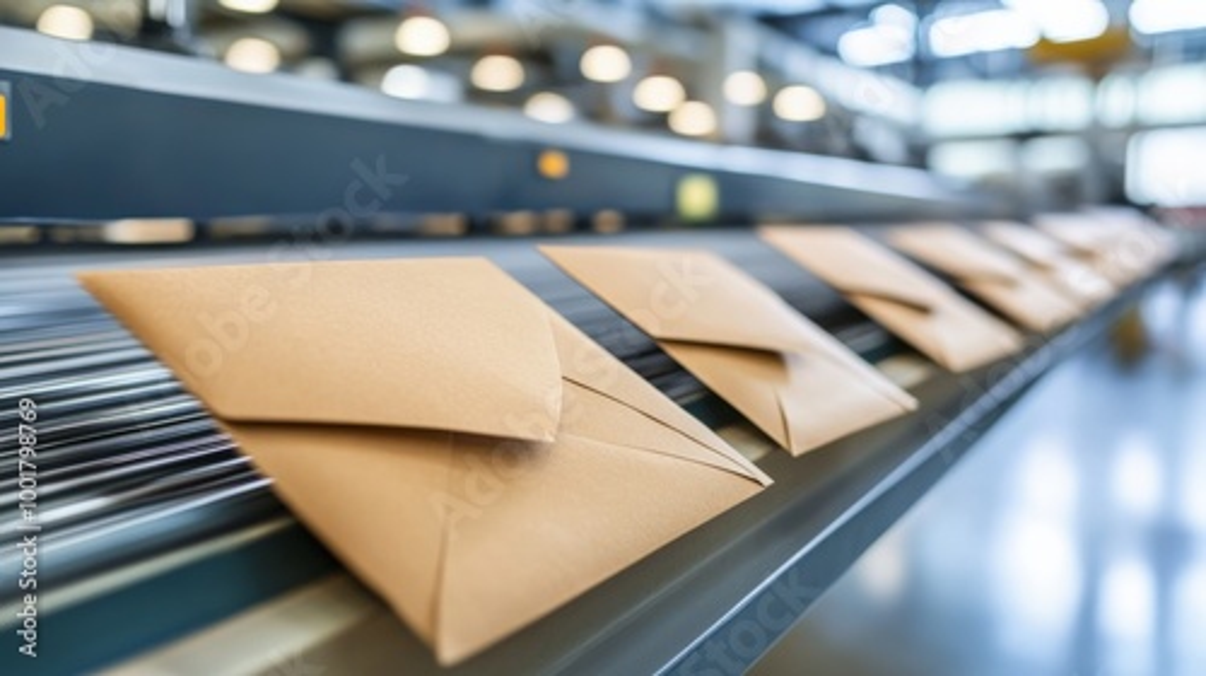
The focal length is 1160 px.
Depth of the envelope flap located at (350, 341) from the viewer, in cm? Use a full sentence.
The range from the camera to the envelope flap located at (350, 341) is 35.2 centimetres.

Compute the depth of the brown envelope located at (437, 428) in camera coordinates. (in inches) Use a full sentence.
The distance between the lens and the brown envelope located at (437, 428) is 12.7 inches.

